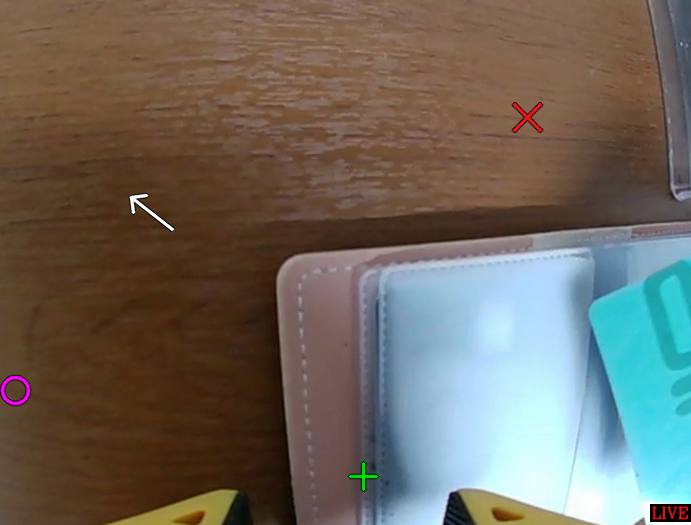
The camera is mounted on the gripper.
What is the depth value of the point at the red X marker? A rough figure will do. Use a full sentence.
In camera coordinates, the point at the red X marker has a depth of 11 centimetres.
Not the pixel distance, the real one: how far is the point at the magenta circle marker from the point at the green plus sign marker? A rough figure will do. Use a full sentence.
The actual distance between the point at the magenta circle marker and the point at the green plus sign marker is close to 7 centimetres.
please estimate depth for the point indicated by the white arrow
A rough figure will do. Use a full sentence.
By my estimate, the point indicated by the white arrow is 9 centimetres from the camera.
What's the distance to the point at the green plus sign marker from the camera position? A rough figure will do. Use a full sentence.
The picture puts the point at the green plus sign marker at a depth of 10 centimetres.
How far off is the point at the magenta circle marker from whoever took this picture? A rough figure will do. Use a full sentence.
In this image, the depth of the point at the magenta circle marker is roughly 8 centimetres.
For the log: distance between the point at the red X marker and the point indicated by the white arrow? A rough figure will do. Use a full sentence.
distance from the point at the red X marker to the point indicated by the white arrow is roughly 9 centimetres
